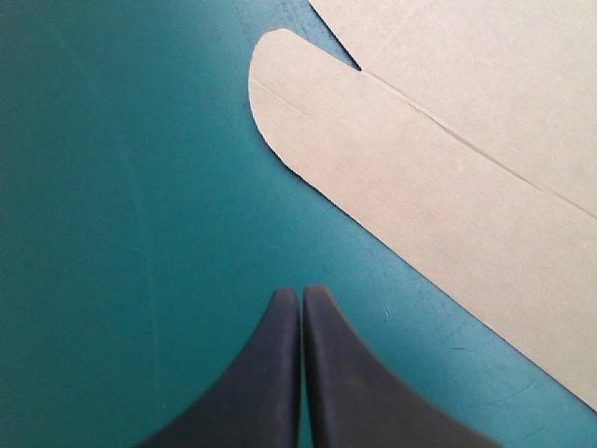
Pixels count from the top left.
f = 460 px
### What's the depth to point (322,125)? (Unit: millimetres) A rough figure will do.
384

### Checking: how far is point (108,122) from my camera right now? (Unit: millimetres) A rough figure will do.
440

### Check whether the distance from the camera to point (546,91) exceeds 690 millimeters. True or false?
False.

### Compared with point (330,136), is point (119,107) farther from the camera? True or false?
True.

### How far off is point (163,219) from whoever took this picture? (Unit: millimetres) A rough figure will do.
399

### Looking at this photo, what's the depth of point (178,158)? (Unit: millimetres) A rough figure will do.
411

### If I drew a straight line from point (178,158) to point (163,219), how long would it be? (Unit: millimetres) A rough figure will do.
57

